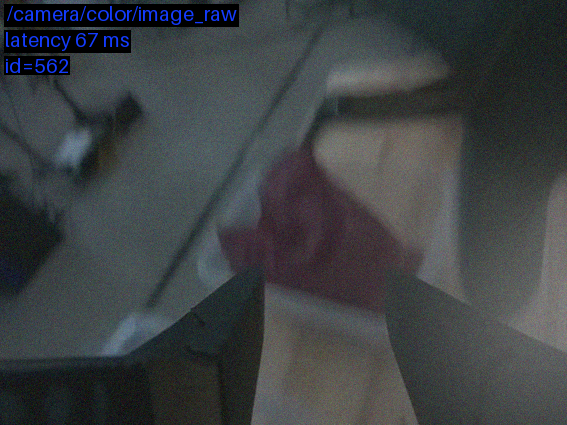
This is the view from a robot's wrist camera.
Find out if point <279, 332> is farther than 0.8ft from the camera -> Yes.
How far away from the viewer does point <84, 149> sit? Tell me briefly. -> Roughly 10ft.
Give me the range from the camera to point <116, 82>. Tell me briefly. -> 13ft or so.
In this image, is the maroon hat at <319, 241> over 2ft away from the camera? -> No.
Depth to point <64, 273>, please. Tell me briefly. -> About 8ft.
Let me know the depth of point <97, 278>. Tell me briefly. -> The depth is 7ft.
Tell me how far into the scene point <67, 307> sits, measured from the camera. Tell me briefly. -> Somewhere near 7ft.
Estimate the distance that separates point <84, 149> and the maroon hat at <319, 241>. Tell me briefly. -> It comes to 10ft.
